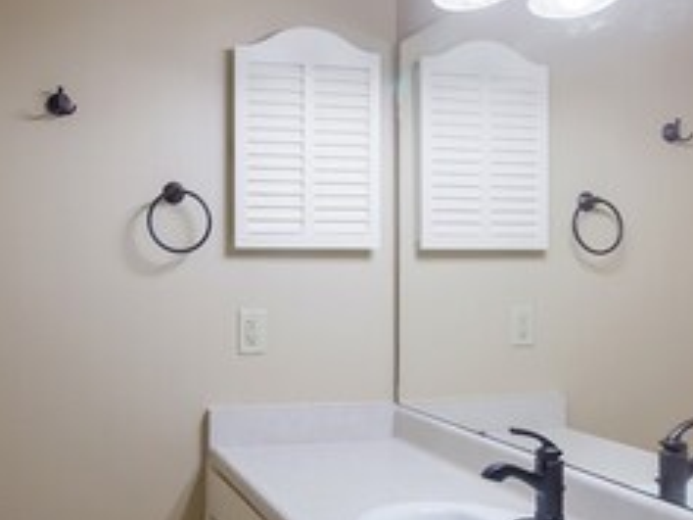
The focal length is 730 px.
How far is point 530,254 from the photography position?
1864mm

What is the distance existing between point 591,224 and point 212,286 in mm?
959

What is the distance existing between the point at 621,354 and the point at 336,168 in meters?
0.93

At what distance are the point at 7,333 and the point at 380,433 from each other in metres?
1.09

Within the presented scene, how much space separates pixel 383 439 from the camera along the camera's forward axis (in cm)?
216

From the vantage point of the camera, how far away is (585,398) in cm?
167

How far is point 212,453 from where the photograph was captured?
1957 millimetres

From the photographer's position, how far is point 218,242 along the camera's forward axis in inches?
80.1

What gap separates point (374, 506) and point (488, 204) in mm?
846

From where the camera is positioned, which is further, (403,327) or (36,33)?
(403,327)

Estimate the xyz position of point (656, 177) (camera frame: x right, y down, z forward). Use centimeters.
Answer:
(57, -15, 155)

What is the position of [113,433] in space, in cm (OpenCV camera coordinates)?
(-65, 48, 190)

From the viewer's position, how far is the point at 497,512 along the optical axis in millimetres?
1530

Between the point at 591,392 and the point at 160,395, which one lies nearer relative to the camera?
the point at 591,392

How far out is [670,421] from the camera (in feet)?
4.71

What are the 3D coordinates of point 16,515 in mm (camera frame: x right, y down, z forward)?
(-891, 687, 1791)

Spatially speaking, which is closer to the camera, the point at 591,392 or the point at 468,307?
the point at 591,392

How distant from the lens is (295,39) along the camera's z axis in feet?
6.98

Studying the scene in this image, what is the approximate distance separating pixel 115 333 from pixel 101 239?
258 millimetres

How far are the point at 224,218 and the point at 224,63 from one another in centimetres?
44

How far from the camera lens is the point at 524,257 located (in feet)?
6.16
